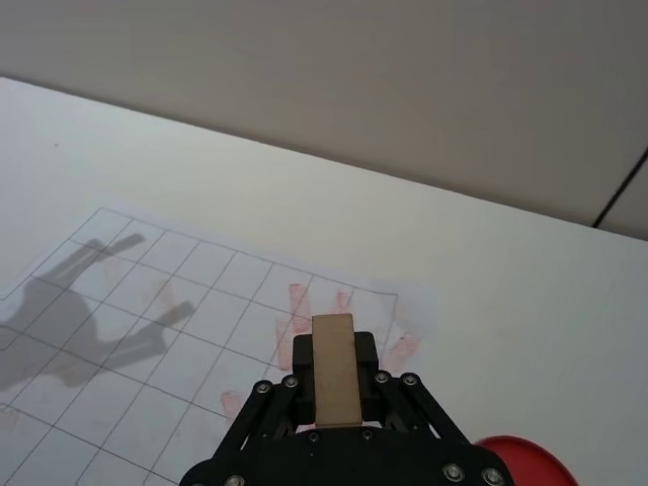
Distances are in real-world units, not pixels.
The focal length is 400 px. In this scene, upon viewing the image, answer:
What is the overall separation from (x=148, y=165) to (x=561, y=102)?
351 millimetres

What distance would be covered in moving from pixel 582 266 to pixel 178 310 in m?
0.304

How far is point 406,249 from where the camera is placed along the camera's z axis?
0.315m

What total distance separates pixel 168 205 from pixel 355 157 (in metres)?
0.177

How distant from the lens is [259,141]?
16.32 inches

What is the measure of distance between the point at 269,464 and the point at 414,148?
30.2cm

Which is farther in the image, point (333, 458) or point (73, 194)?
point (73, 194)

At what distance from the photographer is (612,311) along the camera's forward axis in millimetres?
279

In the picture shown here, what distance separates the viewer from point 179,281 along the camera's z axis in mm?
300

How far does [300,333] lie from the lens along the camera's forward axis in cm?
27.3

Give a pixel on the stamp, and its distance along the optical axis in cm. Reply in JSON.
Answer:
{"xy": [334, 371], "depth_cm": 15.5}

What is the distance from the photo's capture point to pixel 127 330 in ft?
0.910

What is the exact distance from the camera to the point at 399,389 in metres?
0.145

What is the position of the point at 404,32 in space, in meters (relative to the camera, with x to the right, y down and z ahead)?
(0.060, -0.156, 0.294)

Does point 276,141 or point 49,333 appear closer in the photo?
point 49,333

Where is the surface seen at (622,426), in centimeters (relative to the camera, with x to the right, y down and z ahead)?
(17.7, 10.9, 23.4)

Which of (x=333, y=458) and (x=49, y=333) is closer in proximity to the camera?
(x=333, y=458)

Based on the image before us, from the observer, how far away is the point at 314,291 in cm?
29.4
